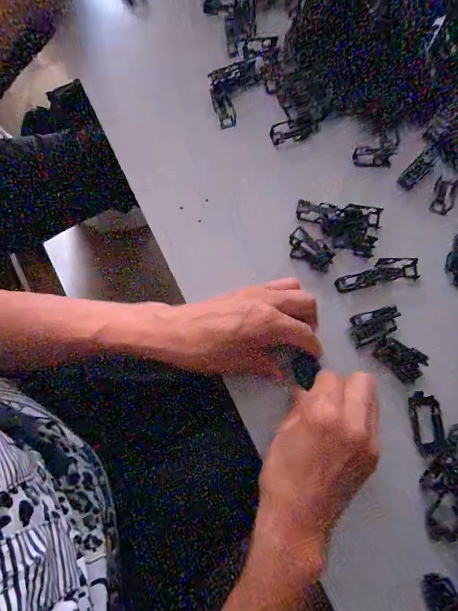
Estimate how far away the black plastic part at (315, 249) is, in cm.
35.0
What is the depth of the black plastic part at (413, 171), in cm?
37.2
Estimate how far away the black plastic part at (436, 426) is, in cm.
31.4
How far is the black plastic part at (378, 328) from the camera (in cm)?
32.6
